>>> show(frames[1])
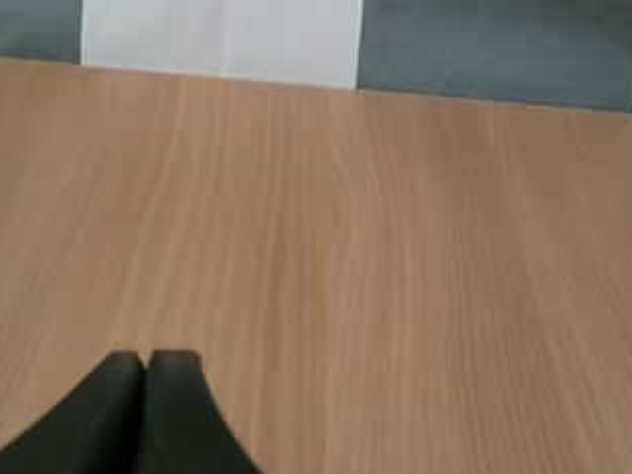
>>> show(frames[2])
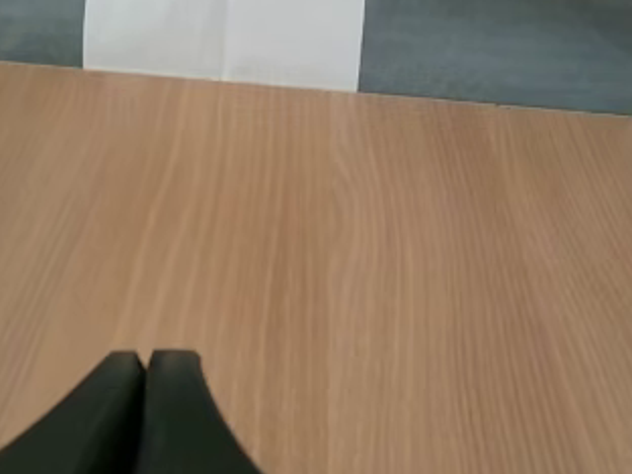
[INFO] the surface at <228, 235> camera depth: 337 millimetres
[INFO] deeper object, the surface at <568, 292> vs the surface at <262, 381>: the surface at <568, 292>
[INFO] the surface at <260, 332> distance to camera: 296 millimetres
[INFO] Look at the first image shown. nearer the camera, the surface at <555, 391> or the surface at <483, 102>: the surface at <555, 391>
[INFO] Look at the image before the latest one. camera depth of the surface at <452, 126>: 421 millimetres
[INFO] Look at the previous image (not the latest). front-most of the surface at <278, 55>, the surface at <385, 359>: the surface at <385, 359>
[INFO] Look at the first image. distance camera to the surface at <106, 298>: 299 millimetres
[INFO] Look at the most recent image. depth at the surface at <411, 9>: 431 millimetres
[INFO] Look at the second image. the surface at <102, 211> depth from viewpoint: 340 millimetres
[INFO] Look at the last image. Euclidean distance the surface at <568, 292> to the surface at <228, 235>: 141 millimetres
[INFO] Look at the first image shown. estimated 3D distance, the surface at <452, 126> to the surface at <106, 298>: 212 millimetres
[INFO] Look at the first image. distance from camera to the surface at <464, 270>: 334 millimetres
